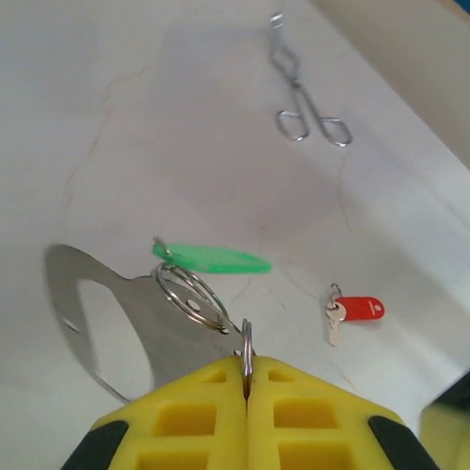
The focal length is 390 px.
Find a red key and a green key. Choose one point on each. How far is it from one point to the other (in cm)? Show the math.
Red key: at (354, 309), depth ≈ 33.6 cm
Green key: at (212, 258), depth ≈ 31.5 cm
Offset across the image ≈ 13.1 cm
Depth offset = 33.6 - 31.5 = 2.1 cm
Total distance = sqrt(offset across the image^2 + depth offset^2) = sqrt(13.1^2 + 2.1^2) = 13.3 cm
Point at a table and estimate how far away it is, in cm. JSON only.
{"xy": [75, 118], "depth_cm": 33.8}
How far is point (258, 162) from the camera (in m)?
0.401
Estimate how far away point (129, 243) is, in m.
0.294
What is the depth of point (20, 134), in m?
0.307
